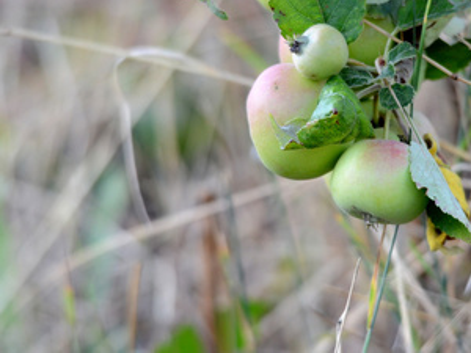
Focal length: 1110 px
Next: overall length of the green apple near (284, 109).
Around 5.4 cm long.
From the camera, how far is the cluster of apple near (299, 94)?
It's about 52.1 cm away.
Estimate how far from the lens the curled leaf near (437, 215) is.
About 52.2 cm.
